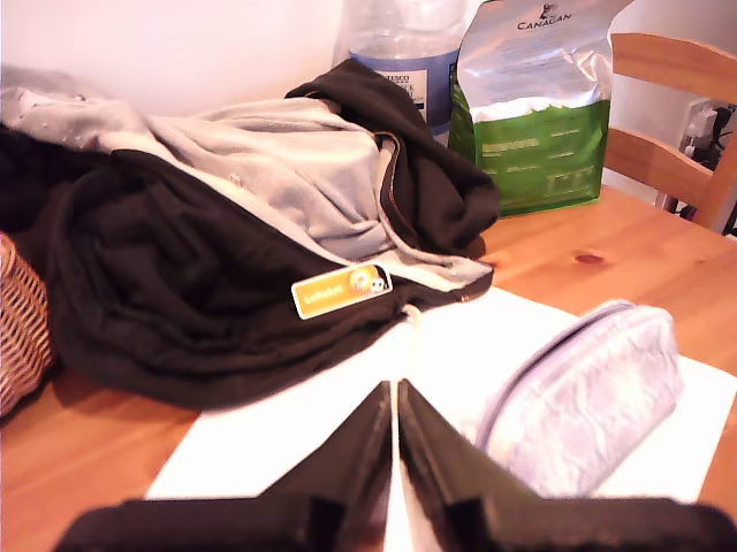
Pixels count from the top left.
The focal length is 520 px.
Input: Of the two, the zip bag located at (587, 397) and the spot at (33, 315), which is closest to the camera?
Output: zip bag located at (587, 397)
